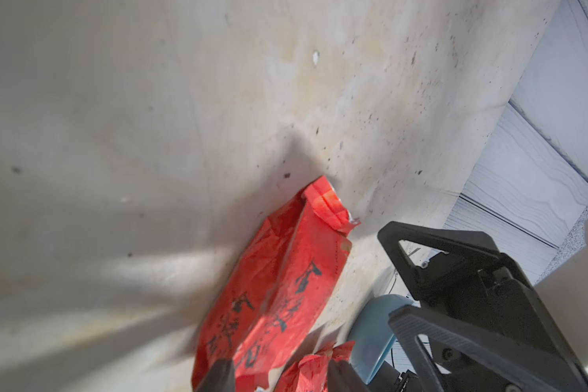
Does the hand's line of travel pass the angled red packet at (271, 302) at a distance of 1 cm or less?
No

